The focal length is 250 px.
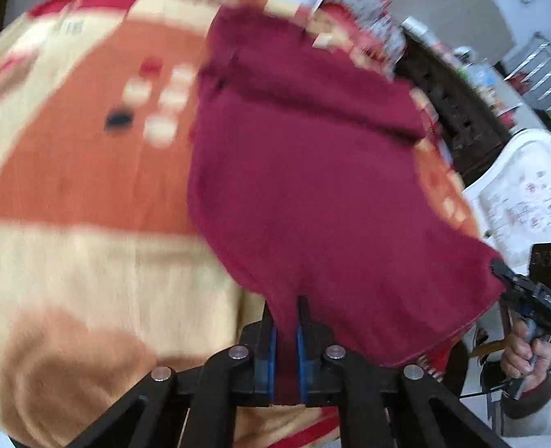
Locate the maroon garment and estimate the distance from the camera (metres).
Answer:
(309,175), 0.229 metres

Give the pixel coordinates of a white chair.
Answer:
(540, 203)

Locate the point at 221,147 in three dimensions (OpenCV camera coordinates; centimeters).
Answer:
(-4.5, -6.4, 19.9)

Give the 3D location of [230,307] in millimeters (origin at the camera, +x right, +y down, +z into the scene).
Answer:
(-28, 51, 144)

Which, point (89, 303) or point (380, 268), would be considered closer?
point (89, 303)

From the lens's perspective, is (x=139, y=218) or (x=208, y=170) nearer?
(x=139, y=218)

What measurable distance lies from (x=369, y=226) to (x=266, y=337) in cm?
17.1

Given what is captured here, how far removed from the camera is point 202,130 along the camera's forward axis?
200mm

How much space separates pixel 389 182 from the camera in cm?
28.8

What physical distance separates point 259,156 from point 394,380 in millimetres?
193

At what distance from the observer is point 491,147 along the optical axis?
747 millimetres

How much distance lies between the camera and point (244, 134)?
0.721ft

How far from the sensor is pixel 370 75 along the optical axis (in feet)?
1.103

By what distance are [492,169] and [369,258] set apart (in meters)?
0.820

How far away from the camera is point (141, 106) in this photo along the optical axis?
0.188m

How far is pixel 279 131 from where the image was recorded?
24.4 centimetres

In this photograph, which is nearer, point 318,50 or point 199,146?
point 199,146

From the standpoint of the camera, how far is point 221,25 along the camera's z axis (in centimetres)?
23.9

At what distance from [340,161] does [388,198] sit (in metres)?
0.070

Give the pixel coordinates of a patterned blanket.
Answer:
[64, 248]
